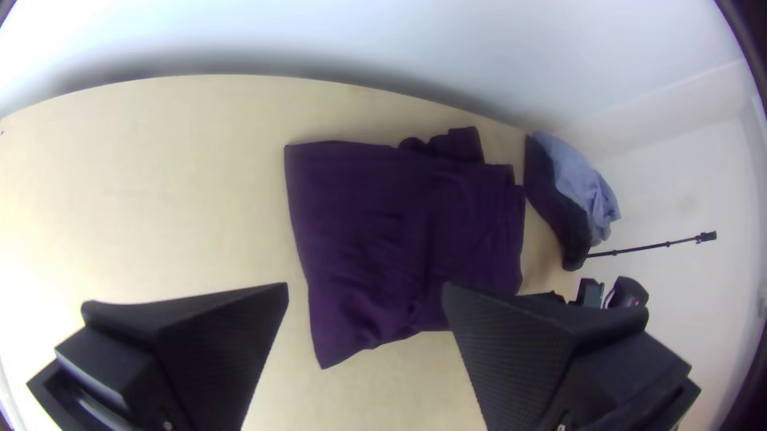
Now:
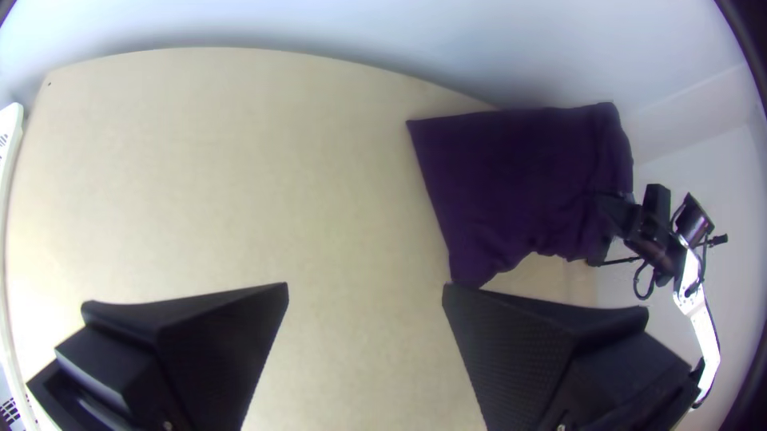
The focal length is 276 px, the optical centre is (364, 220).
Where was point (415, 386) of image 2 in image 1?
[365, 418]
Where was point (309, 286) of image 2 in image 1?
hidden
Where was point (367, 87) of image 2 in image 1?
[303, 105]
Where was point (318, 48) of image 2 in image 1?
[261, 57]
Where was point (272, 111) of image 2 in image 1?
[197, 149]
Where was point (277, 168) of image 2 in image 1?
[203, 214]
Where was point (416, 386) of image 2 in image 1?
[366, 417]
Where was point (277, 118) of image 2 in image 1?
[202, 157]
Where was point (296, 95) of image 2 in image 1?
[222, 127]
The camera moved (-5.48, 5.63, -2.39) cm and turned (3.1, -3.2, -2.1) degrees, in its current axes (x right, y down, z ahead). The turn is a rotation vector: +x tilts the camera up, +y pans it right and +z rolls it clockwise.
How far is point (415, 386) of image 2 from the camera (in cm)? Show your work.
Same point in image 1: (365, 418)
Lens distortion: too large to triangulate
Depth by eye ≈ 28.5 cm
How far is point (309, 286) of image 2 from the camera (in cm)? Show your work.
Same point in image 1: hidden, so can't triangulate
Depth by eye ≈ 26.2 cm
